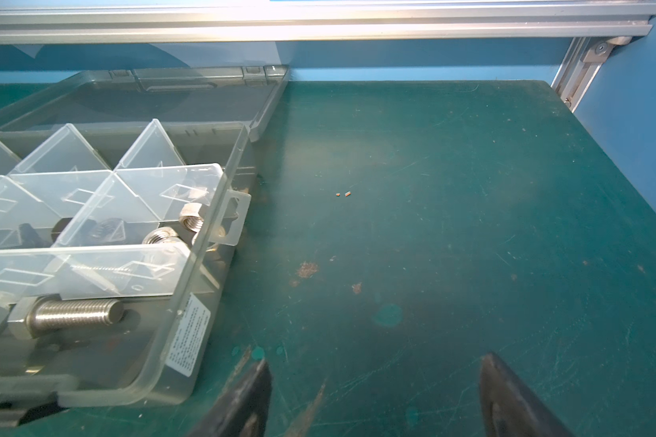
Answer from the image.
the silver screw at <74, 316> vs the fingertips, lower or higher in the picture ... higher
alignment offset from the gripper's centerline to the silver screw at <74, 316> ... left by 0.194 m; down by 0.037 m
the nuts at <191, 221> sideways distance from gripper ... left by 0.144 m
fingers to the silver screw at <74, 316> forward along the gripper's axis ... 0.069 m
